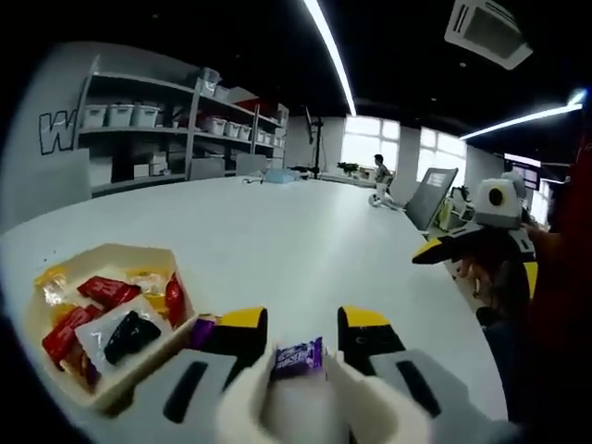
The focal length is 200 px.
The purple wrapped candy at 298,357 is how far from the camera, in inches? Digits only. 4.1
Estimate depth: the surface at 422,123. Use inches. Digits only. 168.3
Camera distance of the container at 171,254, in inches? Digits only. 6.9
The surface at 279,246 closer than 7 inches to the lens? no
